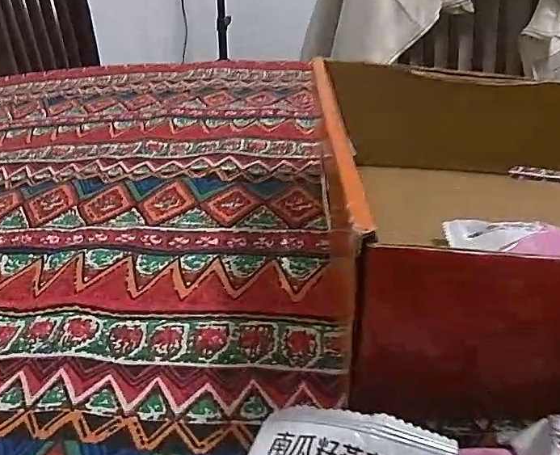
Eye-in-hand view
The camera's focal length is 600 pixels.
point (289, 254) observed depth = 29.4 centimeters
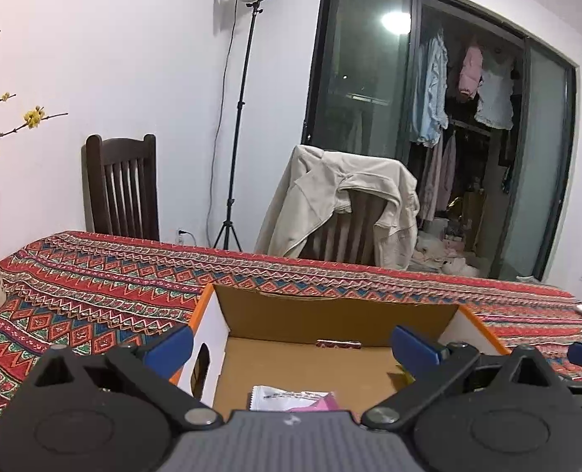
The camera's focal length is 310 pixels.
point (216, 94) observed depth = 155.9 centimeters
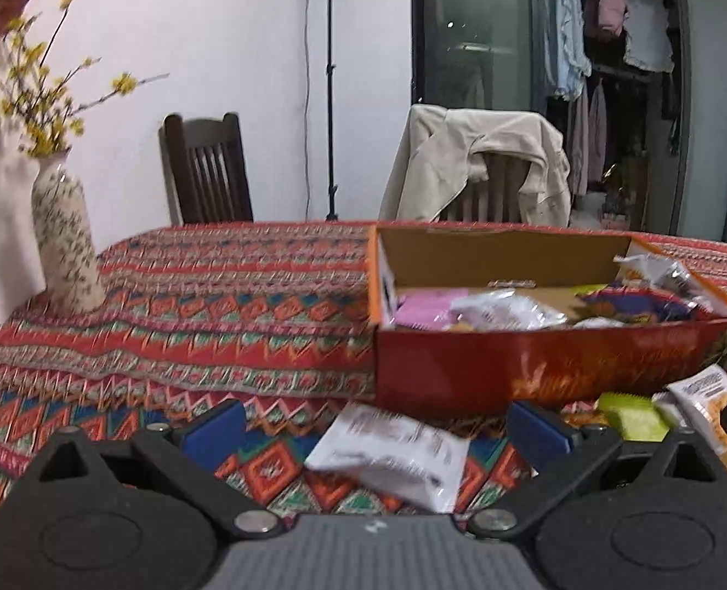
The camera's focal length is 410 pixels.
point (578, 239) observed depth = 43.3 centimeters
